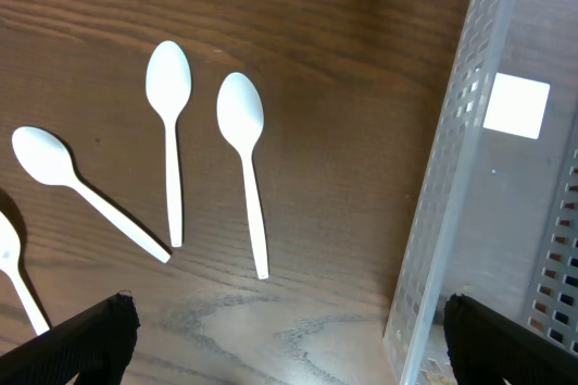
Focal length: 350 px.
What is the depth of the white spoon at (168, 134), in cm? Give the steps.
Actual size ≈ 15.1 cm
Endpoints: (168, 41), (168, 225)
Apparent size = 225 − 41 = 184 px
Distance = focal length × actual size ÷ apparent size = 350 × 15.1 ÷ 184 = 28.7 cm
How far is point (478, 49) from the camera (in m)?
0.227
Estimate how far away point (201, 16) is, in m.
0.287
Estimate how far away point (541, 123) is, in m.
0.281
